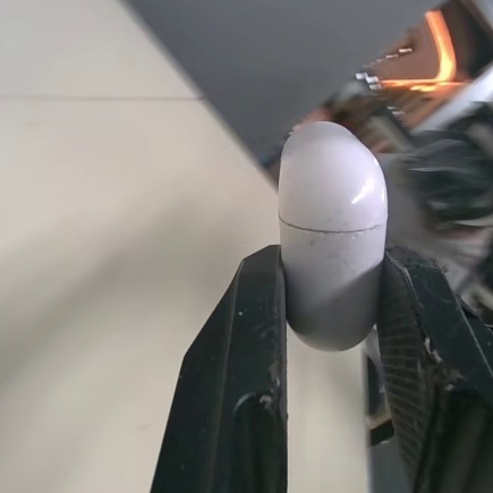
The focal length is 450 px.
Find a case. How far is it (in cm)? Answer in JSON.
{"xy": [331, 232], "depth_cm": 7.8}
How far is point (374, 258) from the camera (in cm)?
8.3
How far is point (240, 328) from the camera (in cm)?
6.7
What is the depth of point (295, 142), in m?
0.09
